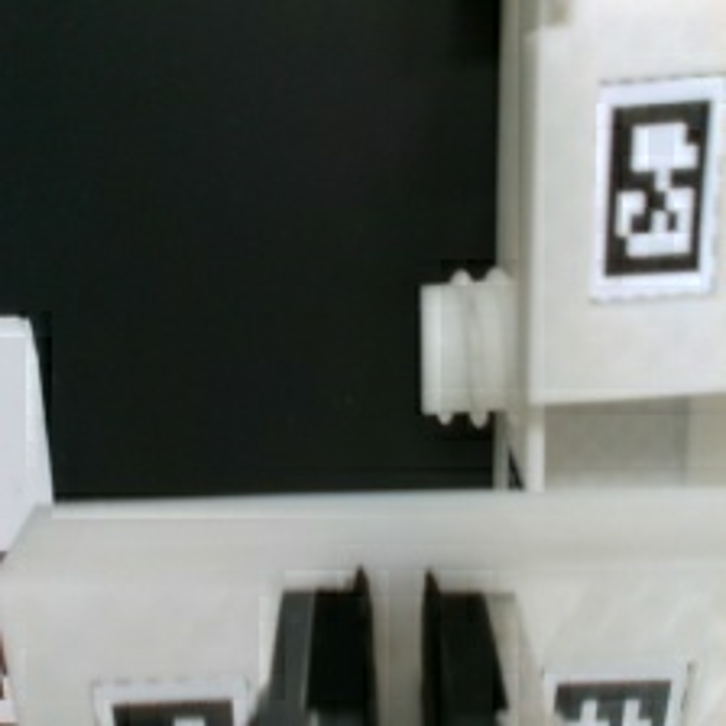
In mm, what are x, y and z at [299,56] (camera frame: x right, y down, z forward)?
(-22, -54, 162)

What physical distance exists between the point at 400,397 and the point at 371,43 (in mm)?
66

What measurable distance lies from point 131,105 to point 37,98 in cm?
3.2

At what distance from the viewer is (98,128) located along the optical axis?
6.65 inches

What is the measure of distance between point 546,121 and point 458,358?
4.2 centimetres

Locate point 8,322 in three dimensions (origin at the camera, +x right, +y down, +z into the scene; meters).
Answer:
(-0.126, -0.007, 0.180)

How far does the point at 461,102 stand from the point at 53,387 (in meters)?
0.152

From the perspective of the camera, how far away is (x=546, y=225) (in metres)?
0.110

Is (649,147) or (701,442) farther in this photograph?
(701,442)

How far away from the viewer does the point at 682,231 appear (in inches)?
4.28

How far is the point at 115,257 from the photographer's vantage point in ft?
0.574

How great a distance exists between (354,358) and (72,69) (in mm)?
106

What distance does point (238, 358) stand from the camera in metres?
0.178

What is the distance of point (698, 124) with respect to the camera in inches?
4.15

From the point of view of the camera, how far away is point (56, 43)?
0.544ft

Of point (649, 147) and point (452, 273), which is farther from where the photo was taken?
point (452, 273)

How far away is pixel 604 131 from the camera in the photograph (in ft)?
0.349

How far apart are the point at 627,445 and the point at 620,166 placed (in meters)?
0.085

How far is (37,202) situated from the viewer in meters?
0.174

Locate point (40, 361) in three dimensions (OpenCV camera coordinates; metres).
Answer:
(-0.116, 0.001, 0.181)
